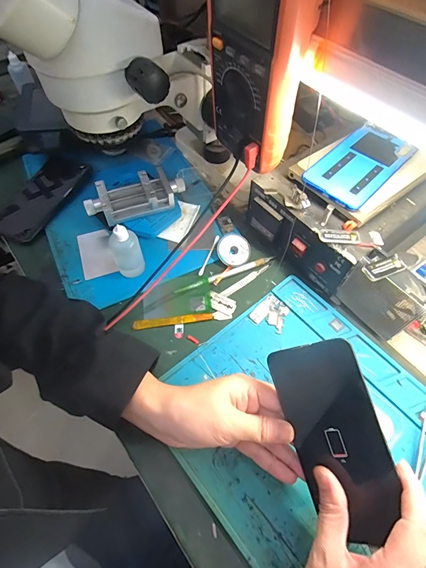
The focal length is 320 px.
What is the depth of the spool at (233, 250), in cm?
44.4
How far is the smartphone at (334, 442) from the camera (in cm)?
25.9
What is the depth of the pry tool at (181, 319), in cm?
39.9
